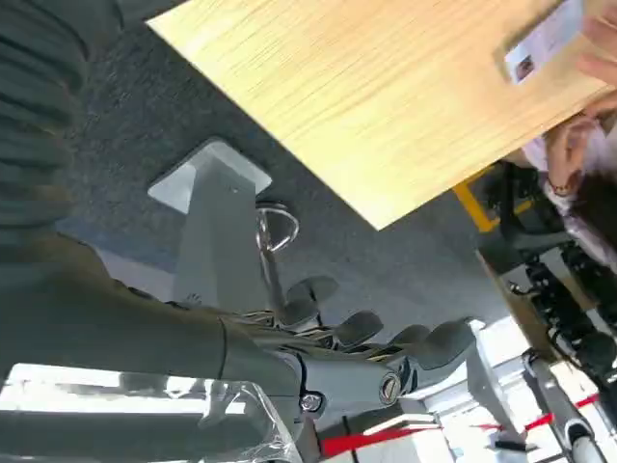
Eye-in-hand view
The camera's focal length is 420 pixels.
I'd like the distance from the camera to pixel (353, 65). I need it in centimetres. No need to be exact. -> 37 centimetres
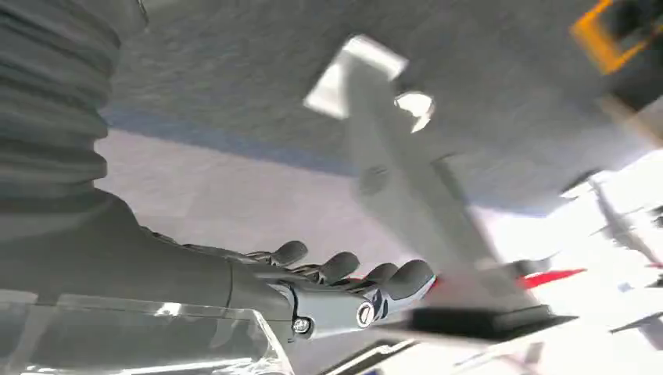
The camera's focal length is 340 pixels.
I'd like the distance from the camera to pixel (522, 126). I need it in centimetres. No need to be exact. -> 196 centimetres
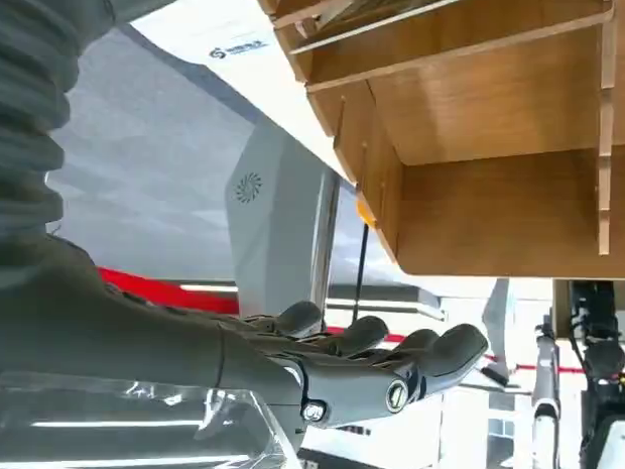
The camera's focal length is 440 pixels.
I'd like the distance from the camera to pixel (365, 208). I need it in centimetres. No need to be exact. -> 20 centimetres
